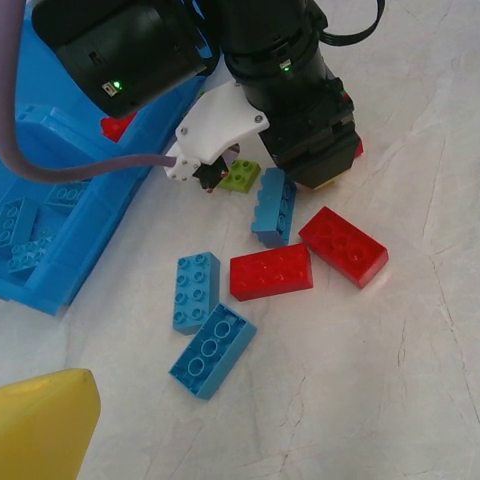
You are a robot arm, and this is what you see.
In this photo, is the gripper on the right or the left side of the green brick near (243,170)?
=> right
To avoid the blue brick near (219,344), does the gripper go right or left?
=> right
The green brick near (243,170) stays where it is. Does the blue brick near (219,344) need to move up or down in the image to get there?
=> up
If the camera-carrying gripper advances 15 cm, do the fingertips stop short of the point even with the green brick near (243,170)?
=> Yes
